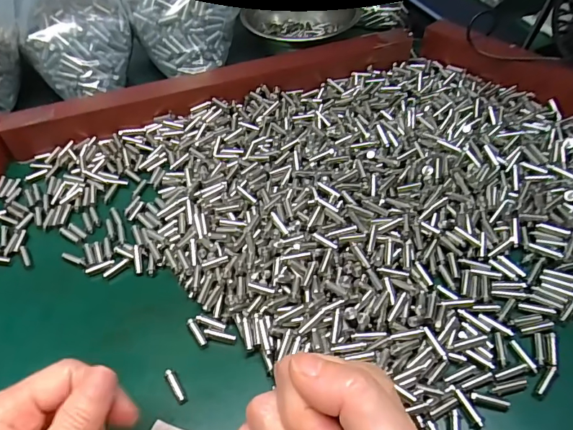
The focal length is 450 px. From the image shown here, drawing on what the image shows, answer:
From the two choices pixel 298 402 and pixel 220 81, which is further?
pixel 220 81

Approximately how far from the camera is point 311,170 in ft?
1.207

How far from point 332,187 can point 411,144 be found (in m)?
0.081

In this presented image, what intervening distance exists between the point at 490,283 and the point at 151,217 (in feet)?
0.811

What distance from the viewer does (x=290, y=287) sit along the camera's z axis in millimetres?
293

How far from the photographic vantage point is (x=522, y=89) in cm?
42.3

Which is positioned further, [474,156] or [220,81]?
[220,81]

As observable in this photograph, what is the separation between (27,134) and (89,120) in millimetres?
56

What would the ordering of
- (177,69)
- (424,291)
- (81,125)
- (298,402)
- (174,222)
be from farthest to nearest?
1. (177,69)
2. (81,125)
3. (174,222)
4. (424,291)
5. (298,402)

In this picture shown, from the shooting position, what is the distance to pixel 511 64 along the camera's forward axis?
1.430 ft

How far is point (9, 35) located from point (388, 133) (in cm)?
35.6

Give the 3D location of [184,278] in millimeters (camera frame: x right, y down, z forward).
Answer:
(-72, 44, 309)

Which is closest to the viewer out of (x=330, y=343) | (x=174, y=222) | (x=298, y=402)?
(x=298, y=402)

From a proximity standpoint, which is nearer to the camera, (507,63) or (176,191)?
(176,191)

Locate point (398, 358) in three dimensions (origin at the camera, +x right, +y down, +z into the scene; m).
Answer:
(0.064, 0.083, 0.265)

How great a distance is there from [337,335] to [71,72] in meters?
0.345

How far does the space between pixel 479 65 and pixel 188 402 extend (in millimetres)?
400

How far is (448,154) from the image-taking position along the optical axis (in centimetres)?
36.9

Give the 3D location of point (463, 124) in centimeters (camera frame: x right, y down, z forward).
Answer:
(15.1, -7.7, 39.6)

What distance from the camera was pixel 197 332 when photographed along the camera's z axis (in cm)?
28.2

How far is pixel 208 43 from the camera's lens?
444 millimetres

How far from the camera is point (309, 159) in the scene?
373mm

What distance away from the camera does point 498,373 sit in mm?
264
